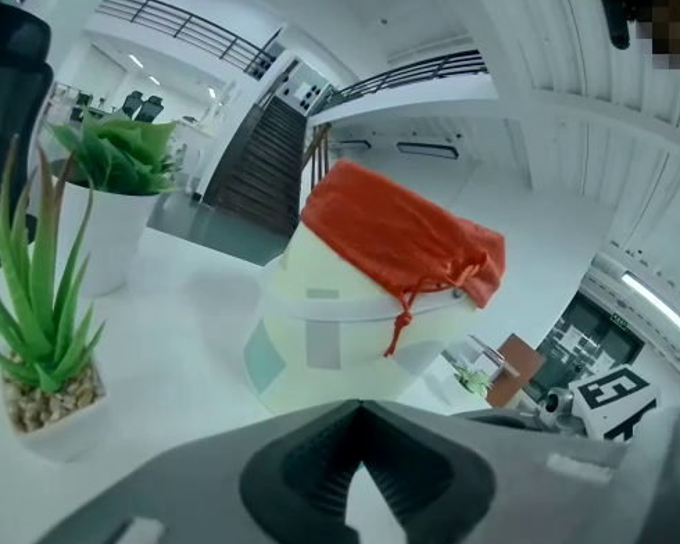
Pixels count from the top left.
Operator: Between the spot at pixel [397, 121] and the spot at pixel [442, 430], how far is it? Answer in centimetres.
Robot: 369.2 centimetres
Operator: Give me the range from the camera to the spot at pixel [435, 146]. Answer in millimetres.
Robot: 2358 millimetres
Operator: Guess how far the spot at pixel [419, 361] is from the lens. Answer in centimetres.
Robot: 12.5 centimetres
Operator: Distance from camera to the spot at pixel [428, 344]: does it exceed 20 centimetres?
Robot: No
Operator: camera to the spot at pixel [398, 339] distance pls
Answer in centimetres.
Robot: 11.3 centimetres
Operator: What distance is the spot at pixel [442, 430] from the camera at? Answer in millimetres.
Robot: 59 millimetres
